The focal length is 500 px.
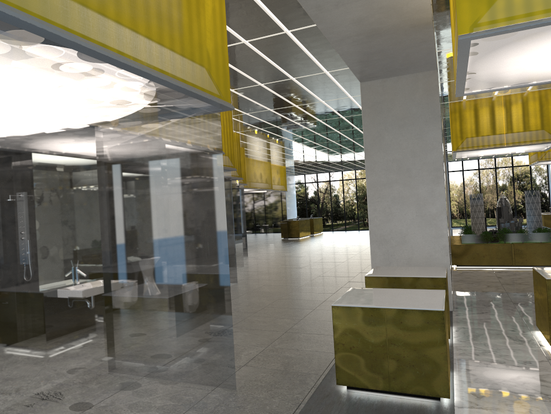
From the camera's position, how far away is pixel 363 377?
6879mm

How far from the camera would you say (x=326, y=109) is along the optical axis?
18829 millimetres

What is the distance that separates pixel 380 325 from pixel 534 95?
15146 millimetres

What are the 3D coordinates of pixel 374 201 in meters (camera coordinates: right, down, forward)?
(2.24, -0.12, 12.83)

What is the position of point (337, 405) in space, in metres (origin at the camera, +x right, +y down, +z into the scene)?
(0.71, 2.44, 6.52)

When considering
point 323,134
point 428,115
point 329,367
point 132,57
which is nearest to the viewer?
point 132,57

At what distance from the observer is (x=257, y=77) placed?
13.3m

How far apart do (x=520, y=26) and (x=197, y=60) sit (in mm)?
3305

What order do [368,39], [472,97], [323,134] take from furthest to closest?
[323,134]
[472,97]
[368,39]

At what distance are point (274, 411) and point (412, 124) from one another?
8287 mm

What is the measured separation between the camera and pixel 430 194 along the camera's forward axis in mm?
12494

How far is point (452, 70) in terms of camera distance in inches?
589

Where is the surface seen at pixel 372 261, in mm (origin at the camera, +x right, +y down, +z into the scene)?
(2201, 1285, 12852)

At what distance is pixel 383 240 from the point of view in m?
12.8

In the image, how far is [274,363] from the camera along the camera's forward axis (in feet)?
26.9

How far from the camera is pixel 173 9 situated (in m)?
5.52

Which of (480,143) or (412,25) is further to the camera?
(480,143)

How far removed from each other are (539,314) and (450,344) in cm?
169

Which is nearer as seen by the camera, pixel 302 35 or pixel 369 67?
pixel 302 35

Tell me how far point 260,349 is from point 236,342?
679mm

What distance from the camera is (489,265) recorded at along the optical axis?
2029 centimetres

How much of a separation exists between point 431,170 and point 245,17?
5755 mm
